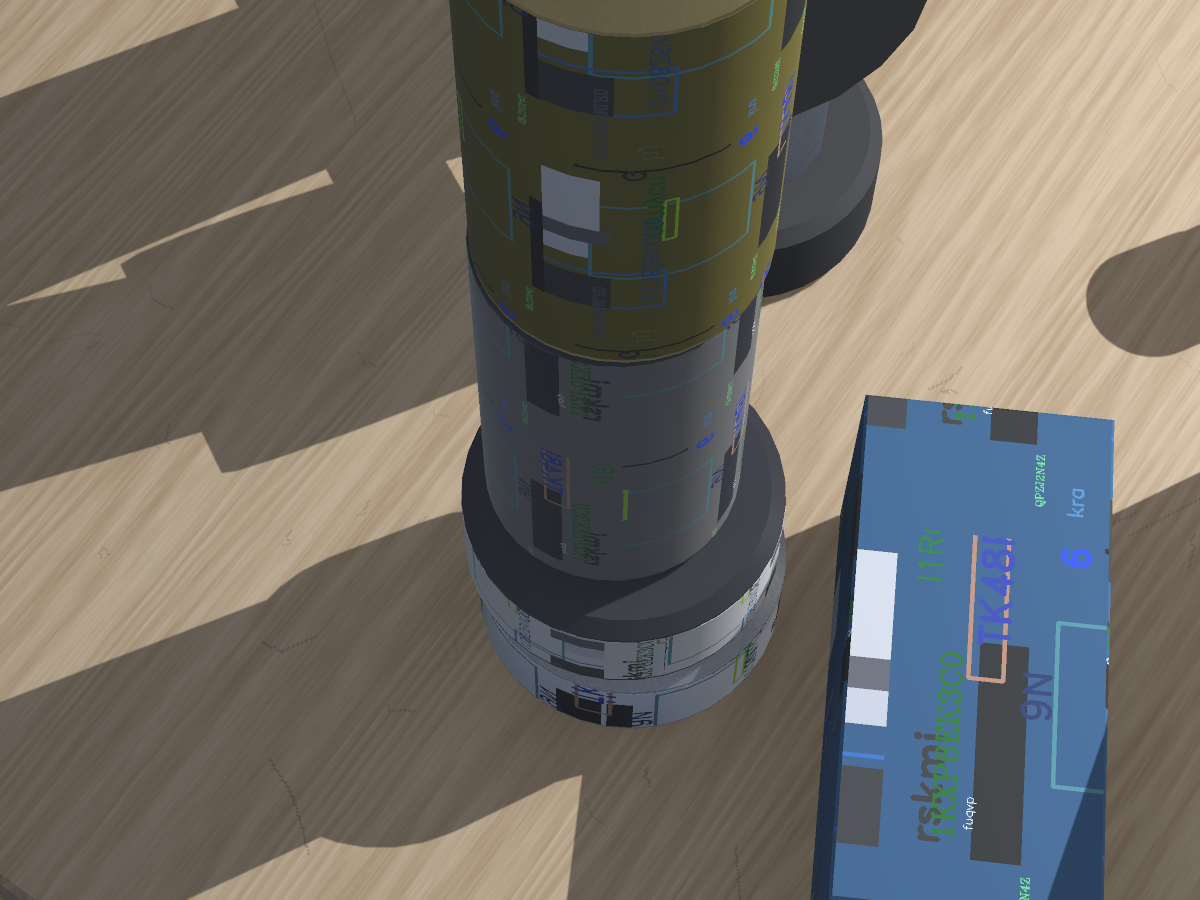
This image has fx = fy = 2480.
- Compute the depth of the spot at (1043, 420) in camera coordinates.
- Approximately 64.9 cm
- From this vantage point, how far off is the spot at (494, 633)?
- Approximately 68.2 cm
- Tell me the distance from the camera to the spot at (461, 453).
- Approximately 72.7 cm
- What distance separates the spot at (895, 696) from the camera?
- Approximately 61.4 cm
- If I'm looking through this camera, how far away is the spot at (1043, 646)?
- Approximately 62.0 cm
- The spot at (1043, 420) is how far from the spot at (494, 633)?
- Approximately 16.0 cm
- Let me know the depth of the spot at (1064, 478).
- Approximately 64.1 cm
